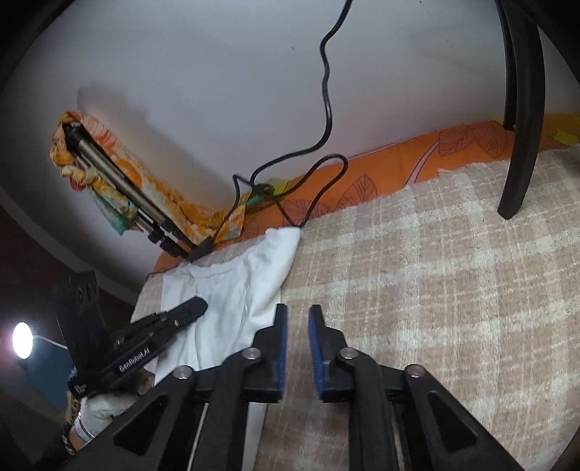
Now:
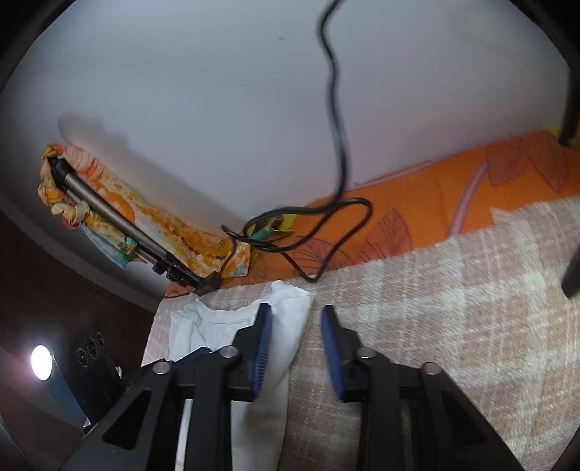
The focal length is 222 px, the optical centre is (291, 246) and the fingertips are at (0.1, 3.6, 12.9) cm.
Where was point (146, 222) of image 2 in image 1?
[151, 189]
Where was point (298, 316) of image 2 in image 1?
[289, 248]
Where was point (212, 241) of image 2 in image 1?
[207, 214]
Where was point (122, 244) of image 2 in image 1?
[125, 208]
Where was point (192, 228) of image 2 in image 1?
[189, 202]
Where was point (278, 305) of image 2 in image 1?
[271, 243]
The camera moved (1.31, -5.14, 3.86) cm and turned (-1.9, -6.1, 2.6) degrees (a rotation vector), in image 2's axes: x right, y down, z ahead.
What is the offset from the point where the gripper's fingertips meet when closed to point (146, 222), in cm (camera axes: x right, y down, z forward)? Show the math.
Same point in image 1: (151, 189)
Lens distortion: too large to triangulate
Depth: about 24.3 cm
Right of the camera: about -18.7 cm
Down from the camera: about -3.1 cm
From the fingertips = (right, down, depth) - fingertips = (-18.7, -3.1, 24.3) - (0.1, 3.6, 12.9) = (-18.8, -6.7, 11.4) cm
Would the fingertips close on that exact spot? no
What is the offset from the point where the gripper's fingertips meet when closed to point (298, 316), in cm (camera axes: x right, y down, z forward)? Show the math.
Same point in image 1: (289, 248)
Lens distortion: small
With the camera's turn undone = (289, 248) rotated by (1.9, 6.1, -2.6) degrees = (313, 240)
Parallax in y = 240 - 316 = -76 px
Pixels from centre = 240 - 246 = -6 px
Depth = (focal length * move down - pixels from centre * move ahead) / parallax = (222 * (-5.14) - (-6) * 3.86) / (-76) = (-1141.08 - (-23.16)) / (-76) = -1117.92 / (-76) = 14.7 cm
Right of the camera: about 0.5 cm
Down from the camera: about 4.8 cm
From the fingertips = (right, down, depth) - fingertips = (0.5, 4.8, 14.7) - (0.1, 3.6, 12.9) = (0.4, 1.2, 1.8) cm
Would the fingertips close on that exact spot? maybe
